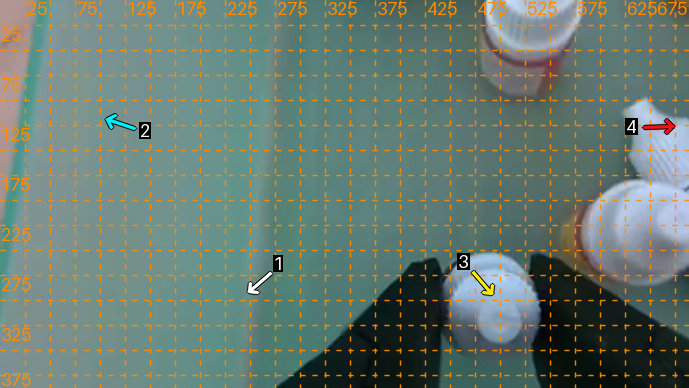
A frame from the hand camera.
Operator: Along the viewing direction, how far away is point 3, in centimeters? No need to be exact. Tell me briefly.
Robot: 8 cm.
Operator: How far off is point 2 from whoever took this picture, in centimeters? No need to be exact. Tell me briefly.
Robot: Its depth is about 16 cm.
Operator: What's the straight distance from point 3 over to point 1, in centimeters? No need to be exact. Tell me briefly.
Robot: About 7 cm apart.
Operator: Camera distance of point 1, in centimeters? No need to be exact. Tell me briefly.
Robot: Estimated at 14 cm.
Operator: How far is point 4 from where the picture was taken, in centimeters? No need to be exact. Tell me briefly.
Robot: 11 cm or so.
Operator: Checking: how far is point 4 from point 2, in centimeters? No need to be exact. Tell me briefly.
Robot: Somewhere around 14 cm.
